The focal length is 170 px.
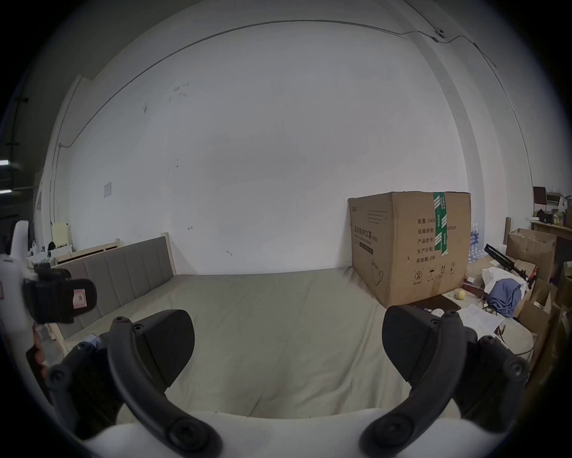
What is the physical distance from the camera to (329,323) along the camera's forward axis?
1.930 ft

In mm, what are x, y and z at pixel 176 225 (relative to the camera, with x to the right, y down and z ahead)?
(-946, -32, 1281)

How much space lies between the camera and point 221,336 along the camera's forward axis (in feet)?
1.78

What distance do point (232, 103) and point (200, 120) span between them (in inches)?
12.60

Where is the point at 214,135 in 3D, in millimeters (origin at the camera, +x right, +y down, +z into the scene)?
(-578, -759, 1170)

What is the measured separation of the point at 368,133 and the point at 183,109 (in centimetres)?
165.2

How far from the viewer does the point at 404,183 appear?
109.6 centimetres

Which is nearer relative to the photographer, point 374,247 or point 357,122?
point 374,247

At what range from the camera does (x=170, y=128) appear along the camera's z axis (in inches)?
46.48

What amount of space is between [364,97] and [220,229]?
1607mm

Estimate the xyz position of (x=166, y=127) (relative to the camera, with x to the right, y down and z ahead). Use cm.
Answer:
(-116.1, -98.9, 118.0)

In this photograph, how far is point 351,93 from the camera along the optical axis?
103.6 cm

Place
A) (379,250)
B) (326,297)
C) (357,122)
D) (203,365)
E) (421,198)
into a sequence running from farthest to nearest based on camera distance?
(357,122) > (326,297) > (379,250) > (421,198) > (203,365)

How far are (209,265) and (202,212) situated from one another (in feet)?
1.46

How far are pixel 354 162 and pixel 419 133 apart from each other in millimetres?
742

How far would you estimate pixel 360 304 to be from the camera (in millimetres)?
685

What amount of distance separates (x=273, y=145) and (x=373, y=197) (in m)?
0.80

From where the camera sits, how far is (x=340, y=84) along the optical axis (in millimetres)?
1033

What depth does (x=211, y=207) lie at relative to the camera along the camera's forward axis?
124.2 centimetres

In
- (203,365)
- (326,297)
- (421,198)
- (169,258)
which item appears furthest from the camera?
(169,258)

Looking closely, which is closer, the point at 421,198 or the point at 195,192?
the point at 421,198

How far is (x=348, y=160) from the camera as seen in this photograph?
44.26 inches

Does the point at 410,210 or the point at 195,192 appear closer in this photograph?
the point at 410,210
